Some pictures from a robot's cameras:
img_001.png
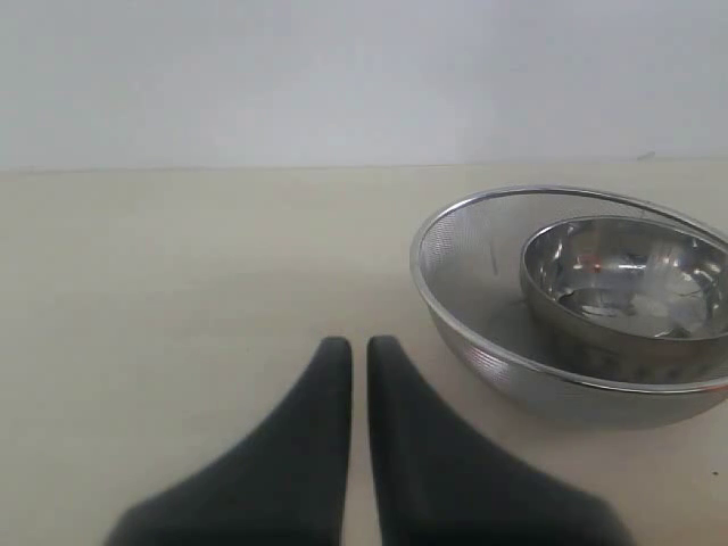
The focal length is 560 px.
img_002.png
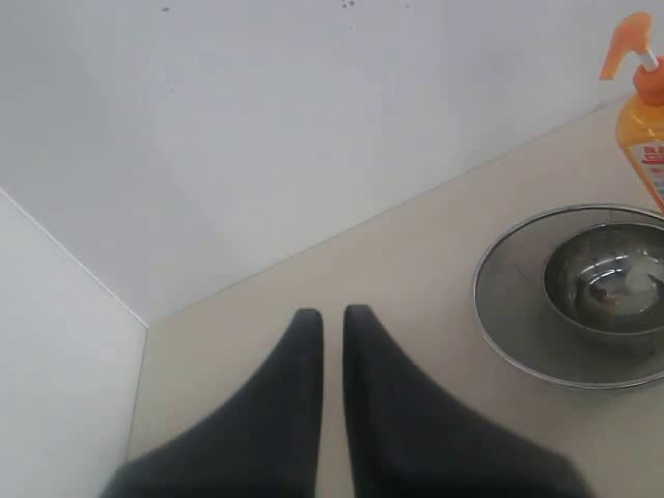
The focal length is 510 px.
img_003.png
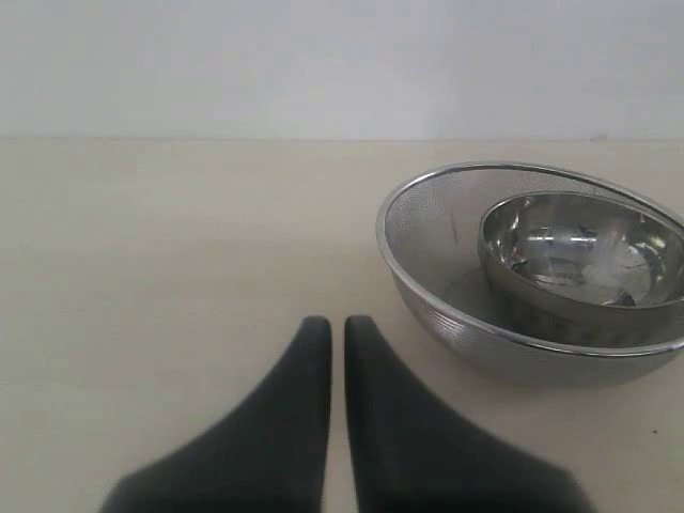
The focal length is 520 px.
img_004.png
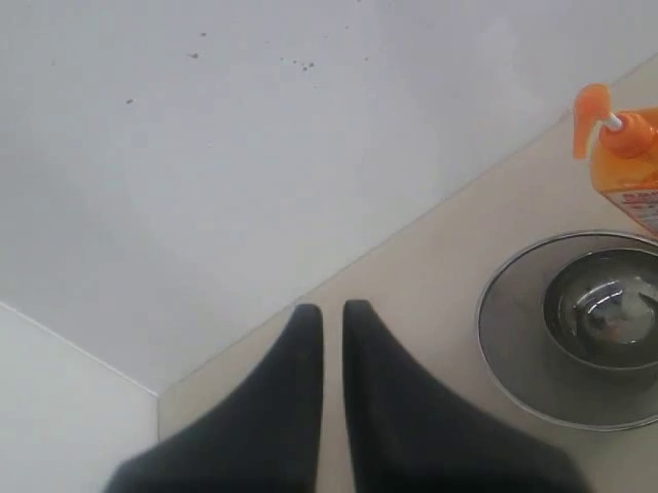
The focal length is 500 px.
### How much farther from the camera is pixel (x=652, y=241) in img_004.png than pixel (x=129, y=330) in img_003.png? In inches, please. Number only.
6.4

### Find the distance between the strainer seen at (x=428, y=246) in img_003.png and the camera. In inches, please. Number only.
15.1

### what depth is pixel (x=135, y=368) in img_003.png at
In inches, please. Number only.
12.1

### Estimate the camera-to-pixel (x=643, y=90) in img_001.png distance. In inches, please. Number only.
22.8

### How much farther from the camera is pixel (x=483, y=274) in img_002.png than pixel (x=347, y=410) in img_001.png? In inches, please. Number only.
17.9

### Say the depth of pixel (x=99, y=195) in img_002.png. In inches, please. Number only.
27.3

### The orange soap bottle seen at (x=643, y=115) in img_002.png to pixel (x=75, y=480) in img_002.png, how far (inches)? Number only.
26.9

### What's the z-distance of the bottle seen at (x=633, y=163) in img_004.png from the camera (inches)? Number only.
16.8

